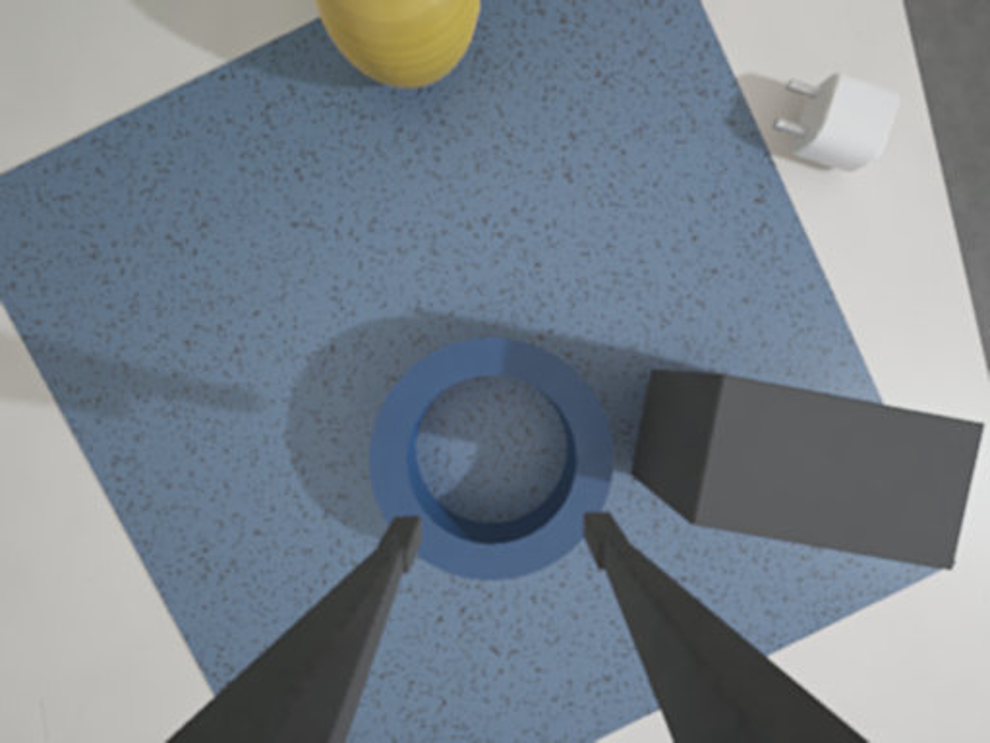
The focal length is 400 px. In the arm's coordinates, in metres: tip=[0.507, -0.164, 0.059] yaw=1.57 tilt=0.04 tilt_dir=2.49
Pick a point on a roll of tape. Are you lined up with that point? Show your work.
Roll of tape: at (523, 533)
Where the gripper would land: (497, 464)
Offset right in the picture ~ 0.011 m
Offset up in the picture ~ -0.027 m
Picture right, in the arm's axes = (cos(yaw), sin(yaw)) = (cos(1.57), sin(1.57)) = (0.001, 1.000)
Picture up, in the arm's axes = (-sin(yaw), cos(yaw)) = (-1.000, 0.001)
Move = offset right * picture right + offset up * picture up = 0.011 * (0.001, 1.000) + (-0.027) * (-1.000, 0.001) = (0.027, 0.011) m
Goal = tip + move = (0.507, -0.164) + (0.027, 0.011) = (0.534, -0.153) m
Distance to move = sqrt(0.027**2 + 0.011**2) = 0.029 m
Lined up (within 0.02 m)? 0.029 >= 0.02, so no
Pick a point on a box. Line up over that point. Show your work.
Box: at (807, 465)
Where the gripper would land: (497, 464)
Offset right in the picture ~ 0.108 m
Offset up in the picture ~ 0.014 m
Picture right, in the arm's axes = (cos(yaw), sin(yaw)) = (cos(1.57), sin(1.57)) = (0.001, 1.000)
Picture up, in the arm's axes = (-sin(yaw), cos(yaw)) = (-1.000, 0.001)
Move = offset right * picture right + offset up * picture up = 0.108 * (0.001, 1.000) + 0.014 * (-1.000, 0.001) = (-0.014, 0.108) m
Goal = tip + move = (0.507, -0.164) + (-0.014, 0.108) = (0.493, -0.056) m
Distance to move = sqrt((-0.014)**2 + 0.108**2) = 0.109 m
Lined up already (within 0.02 m)? 0.109 >= 0.02, so no
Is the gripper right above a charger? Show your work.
Charger: at (842, 120)
Where the gripper would land: (497, 464)
Offset right in the picture ~ 0.158 m
Offset up in the picture ~ 0.157 m
Picture right, in the arm's axes = (cos(yaw), sin(yaw)) = (cos(1.57), sin(1.57)) = (0.001, 1.000)
Picture up, in the arm's axes = (-sin(yaw), cos(yaw)) = (-1.000, 0.001)
Move = offset right * picture right + offset up * picture up = 0.158 * (0.001, 1.000) + 0.157 * (-1.000, 0.001) = (-0.157, 0.158) m
Goal = tip + move = (0.507, -0.164) + (-0.157, 0.158) = (0.350, -0.006) m
Distance to move = sqrt((-0.157)**2 + 0.158**2) = 0.223 m
Lined up (within 0.02 m)? 0.223 >= 0.02, so no
